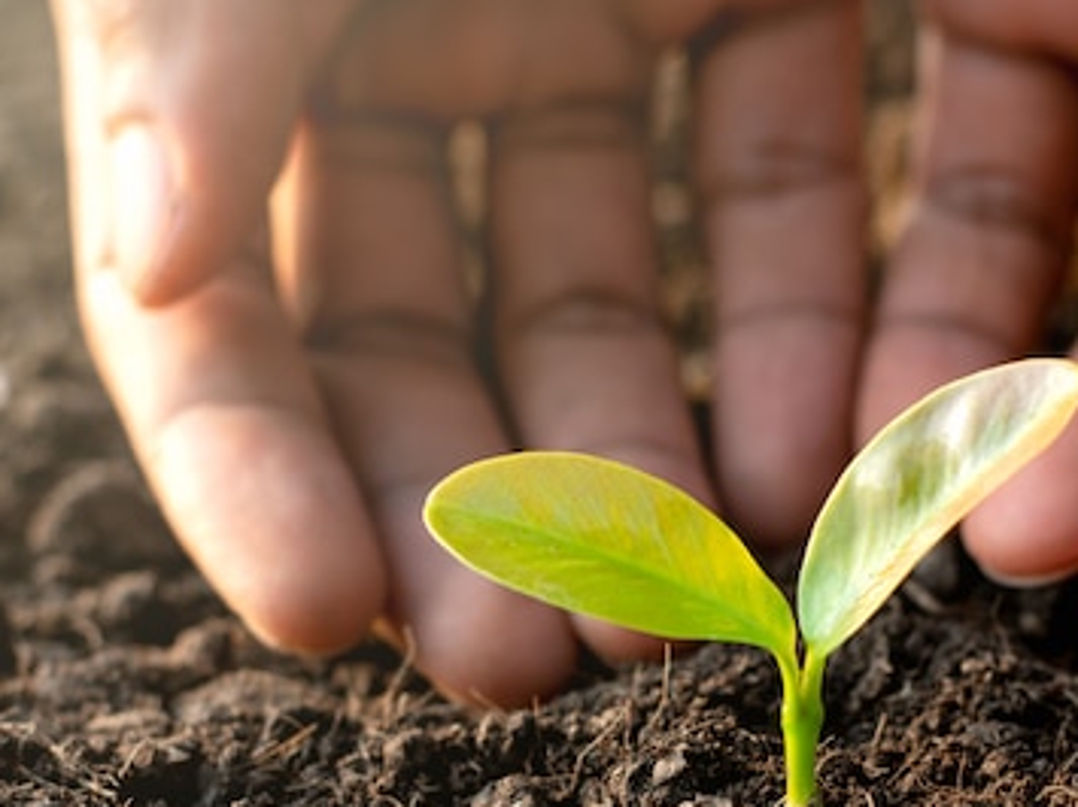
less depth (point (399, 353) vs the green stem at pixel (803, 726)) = green stem at pixel (803, 726)
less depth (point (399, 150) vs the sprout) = sprout
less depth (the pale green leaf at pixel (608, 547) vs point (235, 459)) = pale green leaf at pixel (608, 547)
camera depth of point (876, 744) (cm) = 29.5
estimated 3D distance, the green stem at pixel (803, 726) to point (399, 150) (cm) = 13.0
